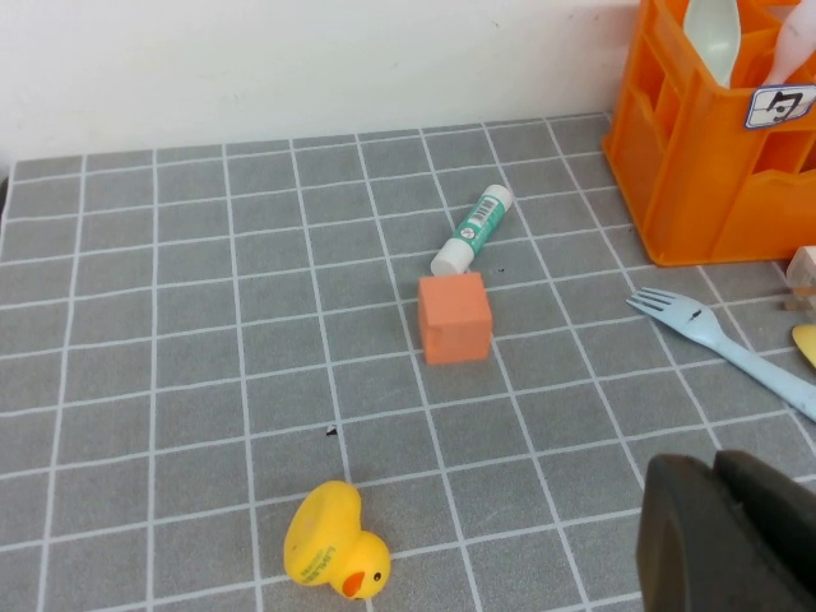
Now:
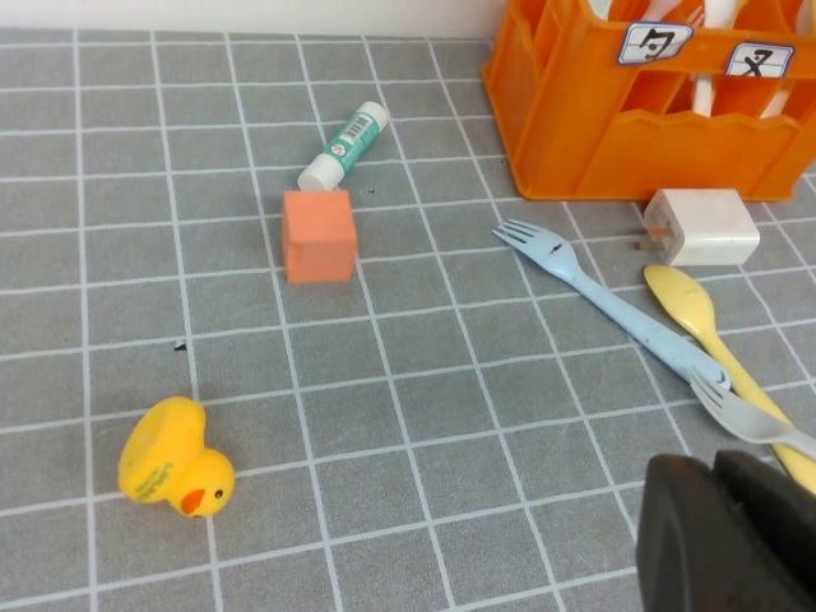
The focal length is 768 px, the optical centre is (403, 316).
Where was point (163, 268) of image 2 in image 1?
[312, 357]
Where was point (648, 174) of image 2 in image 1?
[786, 232]
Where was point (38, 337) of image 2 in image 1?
[206, 428]
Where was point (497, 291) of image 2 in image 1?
[637, 361]
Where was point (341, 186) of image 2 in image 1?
[471, 268]
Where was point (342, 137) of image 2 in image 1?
[470, 220]
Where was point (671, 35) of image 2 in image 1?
[799, 95]
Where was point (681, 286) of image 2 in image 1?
out of view
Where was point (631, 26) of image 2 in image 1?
[756, 91]
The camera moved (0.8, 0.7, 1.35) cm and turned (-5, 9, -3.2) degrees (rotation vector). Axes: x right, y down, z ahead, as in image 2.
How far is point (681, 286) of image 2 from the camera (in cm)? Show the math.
Same point in image 1: out of view, so can't triangulate
Depth: about 46.9 cm
